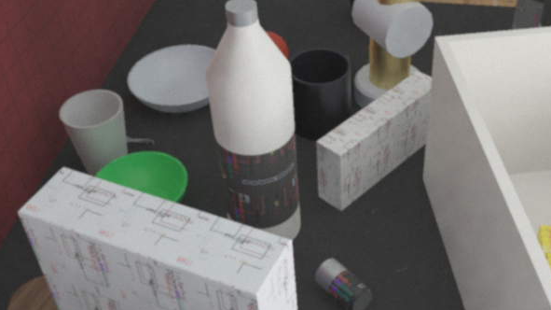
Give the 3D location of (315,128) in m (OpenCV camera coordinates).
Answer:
(0.055, -0.037, 1.028)

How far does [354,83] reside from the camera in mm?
1137

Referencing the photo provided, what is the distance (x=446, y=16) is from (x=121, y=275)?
34.71 inches

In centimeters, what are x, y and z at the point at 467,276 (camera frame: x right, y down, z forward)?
(20.6, 13.0, 79.1)

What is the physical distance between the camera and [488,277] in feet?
2.34

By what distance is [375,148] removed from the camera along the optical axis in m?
0.93

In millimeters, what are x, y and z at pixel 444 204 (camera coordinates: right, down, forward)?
(198, 59, 866)

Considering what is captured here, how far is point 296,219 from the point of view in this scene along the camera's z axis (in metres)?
0.90

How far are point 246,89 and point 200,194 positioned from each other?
0.27 meters

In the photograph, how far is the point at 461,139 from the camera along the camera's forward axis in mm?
756

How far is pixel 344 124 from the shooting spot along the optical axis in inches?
36.16

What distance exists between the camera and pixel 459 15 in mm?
1264

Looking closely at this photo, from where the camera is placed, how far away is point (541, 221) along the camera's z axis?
0.90 metres

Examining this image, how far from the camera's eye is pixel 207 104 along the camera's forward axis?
1094 mm
